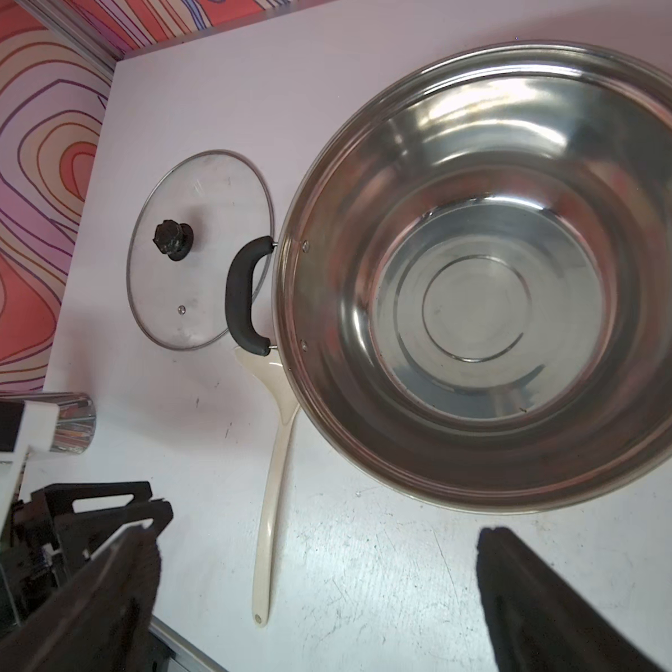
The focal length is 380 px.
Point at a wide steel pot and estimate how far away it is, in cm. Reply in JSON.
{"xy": [523, 255], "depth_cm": 31.8}
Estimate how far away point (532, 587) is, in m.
0.072
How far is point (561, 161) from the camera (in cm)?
26.5
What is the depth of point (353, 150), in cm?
28.9
